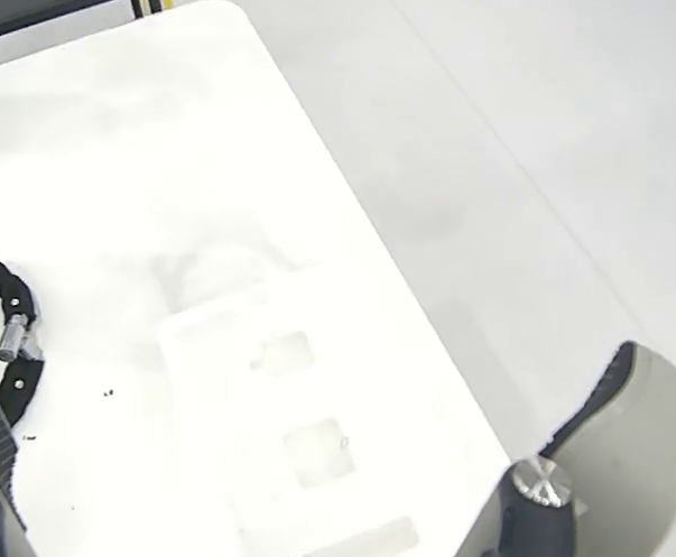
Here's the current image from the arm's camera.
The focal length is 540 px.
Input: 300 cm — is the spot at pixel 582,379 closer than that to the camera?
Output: yes
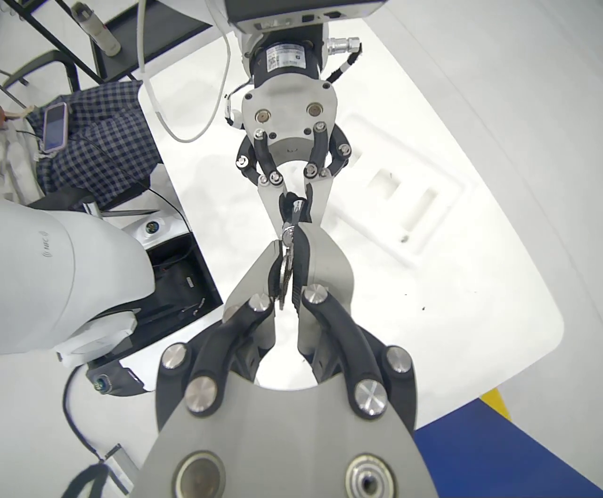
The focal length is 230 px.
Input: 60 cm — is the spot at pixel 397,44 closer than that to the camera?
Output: no
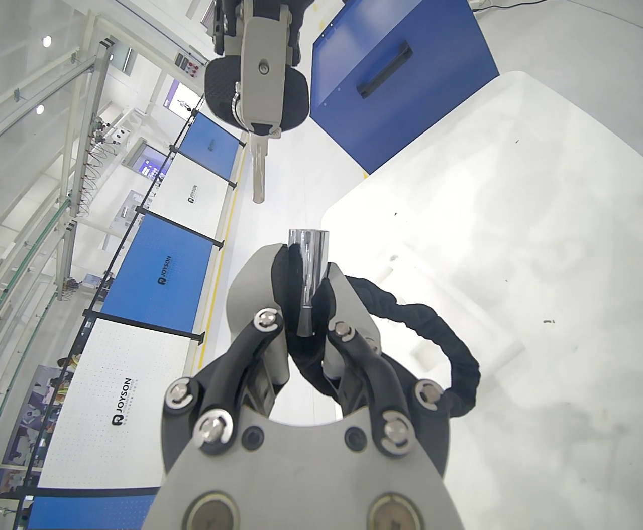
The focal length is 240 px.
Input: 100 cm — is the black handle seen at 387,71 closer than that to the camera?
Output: yes
